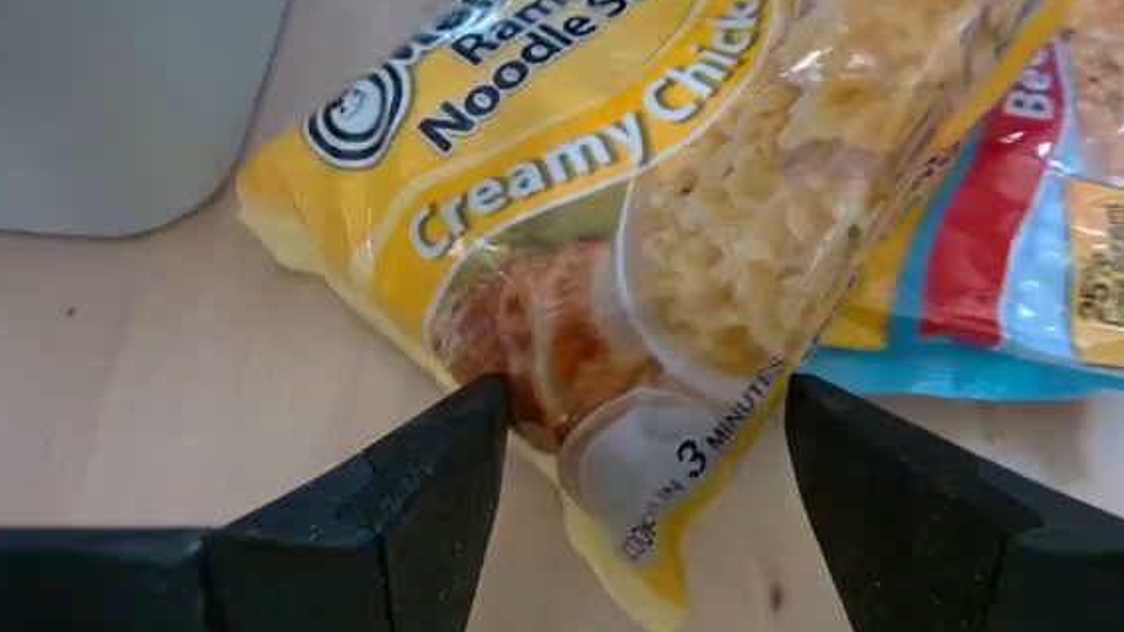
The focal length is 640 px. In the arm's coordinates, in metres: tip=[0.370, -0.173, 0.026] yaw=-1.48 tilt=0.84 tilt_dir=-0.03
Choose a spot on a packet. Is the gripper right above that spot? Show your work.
Packet: at (629, 488)
Where the gripper would land: (643, 397)
Gap right in the image ≈ -0.002 m
Gap up in the image ≈ -0.015 m
Image right, in the arm's axes = (cos(yaw), sin(yaw)) = (cos(-1.48), sin(-1.48)) = (0.091, -0.996)
Image up, in the arm's axes = (-sin(yaw), cos(yaw)) = (0.996, 0.091)
Move = gap right × image right + gap up × image up = -0.002 × (0.091, -0.996) + (-0.015) × (0.996, 0.091) = (-0.015, 0.001) m
Target = tip + move = (0.370, -0.173) + (-0.015, 0.001) = (0.355, -0.172) m
Length of the move = √((-0.015)² + 0.001²) = 0.015 m
Lined up (within 0.02 m)? 0.015 < 0.02, so yes
